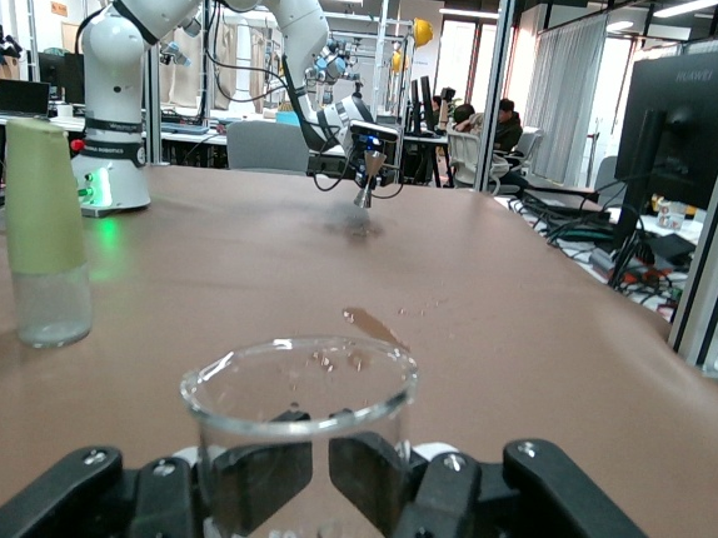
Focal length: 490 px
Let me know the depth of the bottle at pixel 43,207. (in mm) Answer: 480 mm.
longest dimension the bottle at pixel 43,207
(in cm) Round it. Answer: 24 cm.
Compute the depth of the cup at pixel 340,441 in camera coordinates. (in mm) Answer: 97 mm.
